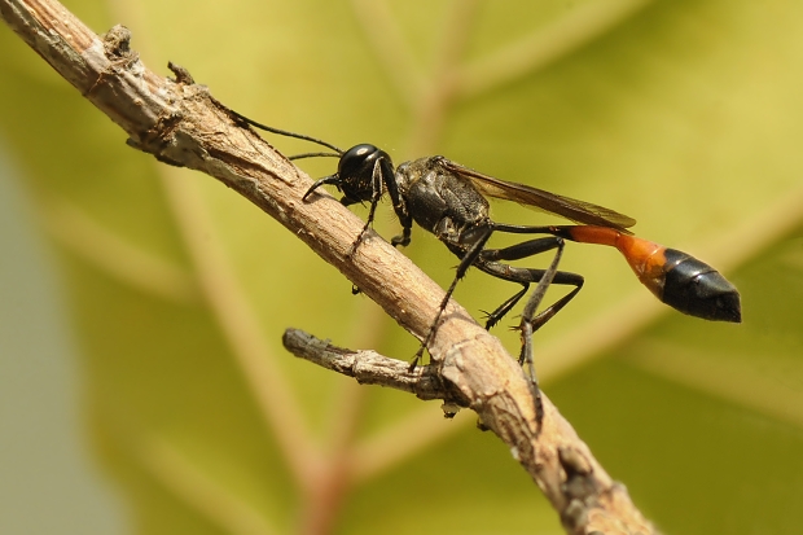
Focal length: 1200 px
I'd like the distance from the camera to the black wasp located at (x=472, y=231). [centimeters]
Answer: 5.7 cm from the camera.
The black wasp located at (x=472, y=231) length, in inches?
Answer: Maybe 1.0 in.
